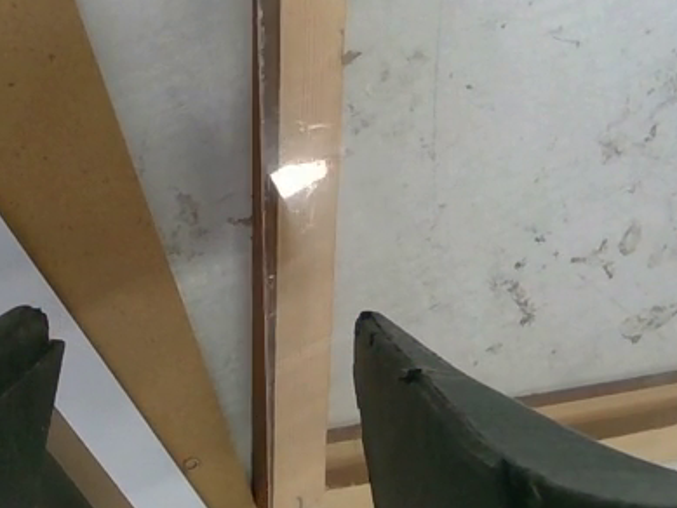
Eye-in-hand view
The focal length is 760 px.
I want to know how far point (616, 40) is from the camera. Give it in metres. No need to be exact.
Point (616, 40) sits about 0.21 metres away.
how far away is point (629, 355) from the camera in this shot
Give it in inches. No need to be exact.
It's roughly 10 inches from the lens.
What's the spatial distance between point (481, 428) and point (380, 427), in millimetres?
They're about 37 millimetres apart.
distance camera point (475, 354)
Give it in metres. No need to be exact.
About 0.24 metres from the camera.
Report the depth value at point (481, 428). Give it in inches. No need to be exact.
I'd estimate 4 inches.
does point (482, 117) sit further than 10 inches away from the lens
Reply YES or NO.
NO.
